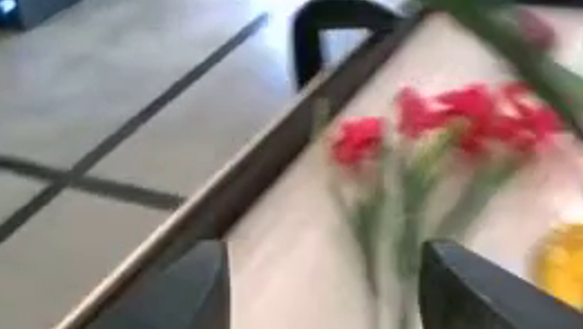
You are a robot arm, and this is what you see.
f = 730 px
Estimate depth: point (383, 41).
1: 77 inches
2: 24 inches
3: 52 inches
4: 35 inches
2
how far is it point (1, 3) to point (349, 39)
1: 78 inches
2: 121 inches
3: 32 inches
4: 50 inches
2
how far between point (121, 41) and point (383, 41)
1: 193 inches
2: 102 inches
3: 365 inches
4: 54 inches
2
which of point (166, 57) and point (349, 39) does the camera see from farther away
1: point (349, 39)
2: point (166, 57)
2
Along the camera's optical axis, how much farther is point (1, 3) than point (443, 222)?
1: 113 inches
2: 61 inches
1
